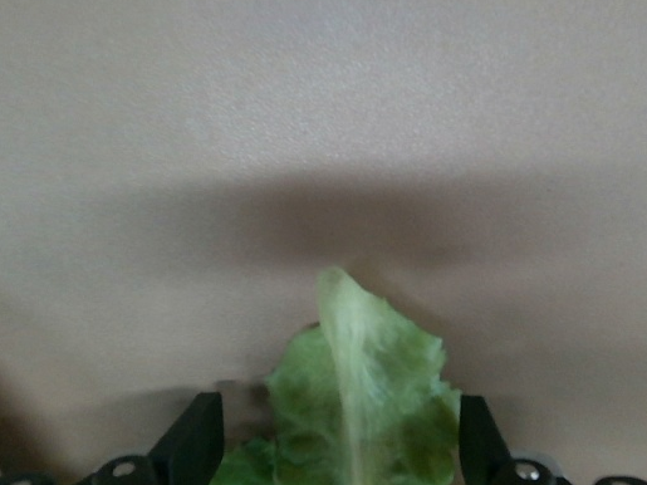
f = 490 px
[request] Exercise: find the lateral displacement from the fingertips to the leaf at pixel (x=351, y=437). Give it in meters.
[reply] right 0.003
